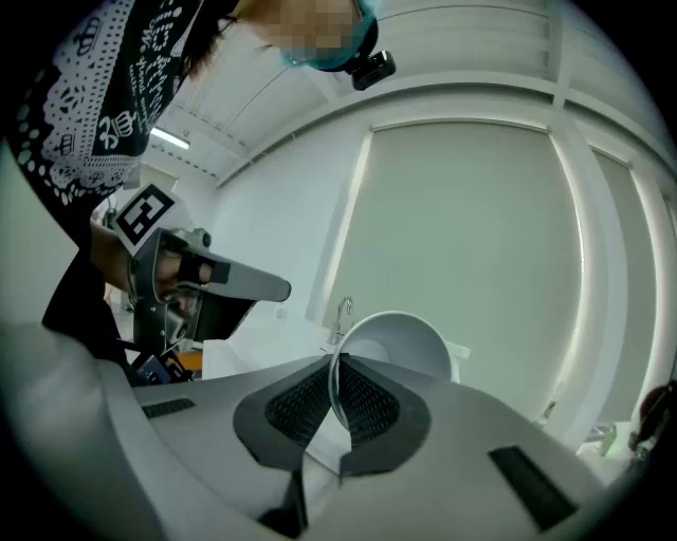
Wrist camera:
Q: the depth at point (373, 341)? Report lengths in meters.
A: Maybe 0.125 meters.
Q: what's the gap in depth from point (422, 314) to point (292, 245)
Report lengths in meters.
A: Around 0.358 meters, I think.
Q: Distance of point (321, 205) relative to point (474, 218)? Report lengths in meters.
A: That's roughly 0.966 meters.
